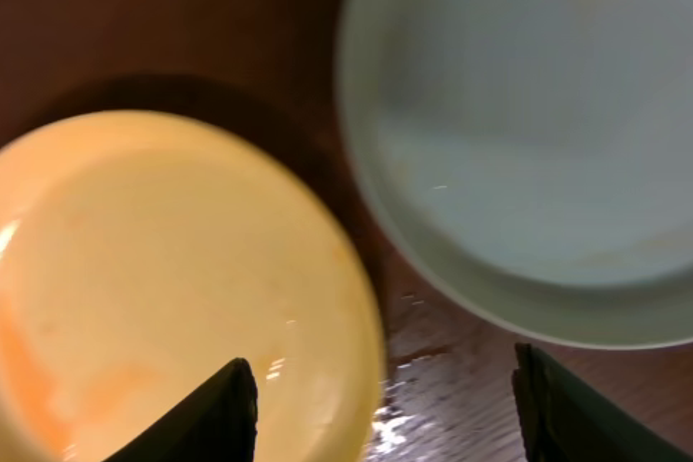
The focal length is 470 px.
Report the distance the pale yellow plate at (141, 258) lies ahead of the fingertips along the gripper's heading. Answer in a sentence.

The along-axis distance from the fingertips to the pale yellow plate at (141, 258) works out to 3.7 inches.

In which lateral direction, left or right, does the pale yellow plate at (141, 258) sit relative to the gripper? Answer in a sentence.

Aligning the TCP with the pale yellow plate at (141, 258) requires a shift to the left.

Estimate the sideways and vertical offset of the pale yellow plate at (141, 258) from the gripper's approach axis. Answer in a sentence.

Aligning the claw with the pale yellow plate at (141, 258) in the tool frame takes 3.8 inches left and 0.8 inches down.

